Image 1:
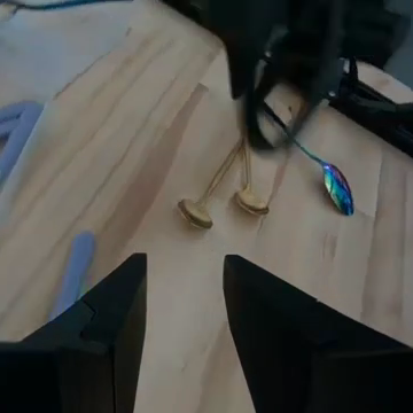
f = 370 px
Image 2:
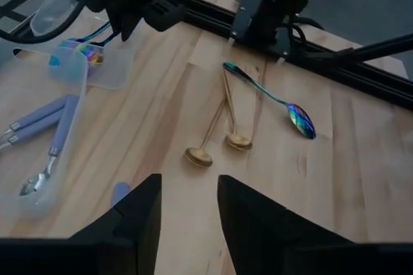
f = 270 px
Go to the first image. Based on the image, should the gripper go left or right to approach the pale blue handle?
left
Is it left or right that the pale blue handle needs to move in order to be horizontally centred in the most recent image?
right
